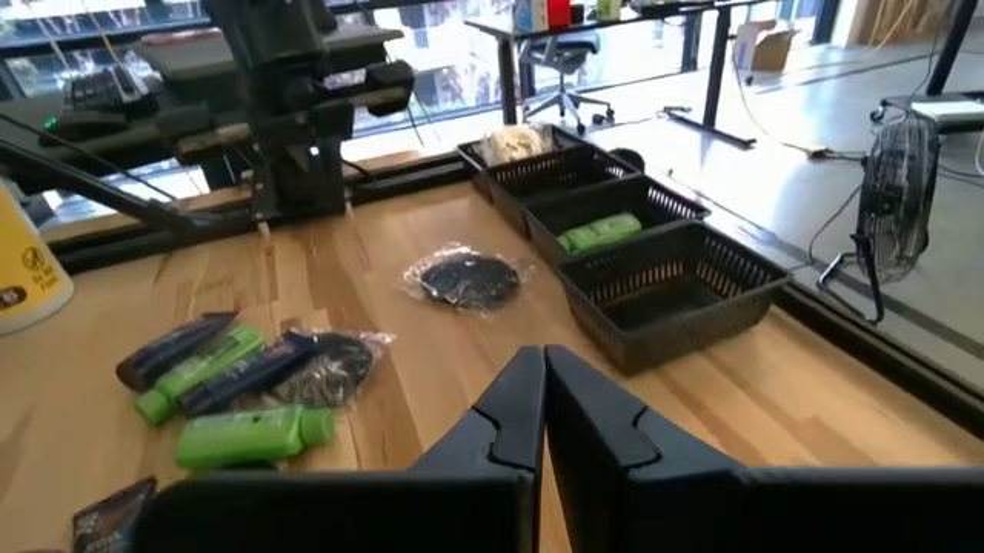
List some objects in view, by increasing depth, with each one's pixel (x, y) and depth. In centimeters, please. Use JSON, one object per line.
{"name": "black packet", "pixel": [106, 526], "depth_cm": 29.3}
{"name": "green bottle", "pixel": [212, 441], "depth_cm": 32.9}
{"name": "green bottle", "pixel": [159, 403], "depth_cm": 36.9}
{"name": "dark blue tube", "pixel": [265, 369], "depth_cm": 39.0}
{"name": "black item in plastic", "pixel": [340, 363], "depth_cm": 40.2}
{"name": "black plastic basket", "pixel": [655, 298], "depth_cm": 45.4}
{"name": "black item in plastic", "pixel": [471, 281], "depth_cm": 49.2}
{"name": "yellow and white container", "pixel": [34, 284], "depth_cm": 49.5}
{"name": "green bottle", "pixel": [612, 229], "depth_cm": 51.2}
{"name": "black plastic basket", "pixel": [655, 206], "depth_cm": 53.9}
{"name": "black item in plastic", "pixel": [518, 185], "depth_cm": 62.3}
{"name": "black plastic basket", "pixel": [469, 152], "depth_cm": 69.1}
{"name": "black computer mouse", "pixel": [73, 126], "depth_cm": 80.3}
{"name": "black fan", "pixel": [897, 191], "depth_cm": 151.2}
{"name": "office chair", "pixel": [565, 54], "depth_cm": 323.3}
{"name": "cardboard box", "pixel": [758, 46], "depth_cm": 401.2}

